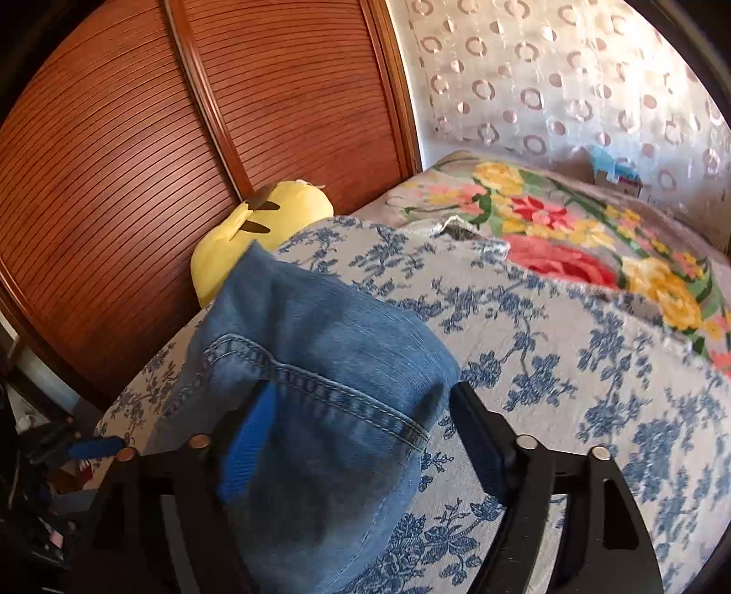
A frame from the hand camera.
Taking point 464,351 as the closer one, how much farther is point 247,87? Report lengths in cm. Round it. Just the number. 30
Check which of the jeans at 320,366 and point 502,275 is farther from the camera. point 502,275
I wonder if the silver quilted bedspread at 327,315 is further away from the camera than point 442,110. silver quilted bedspread not visible
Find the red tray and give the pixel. not in the image
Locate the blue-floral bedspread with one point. 571,366
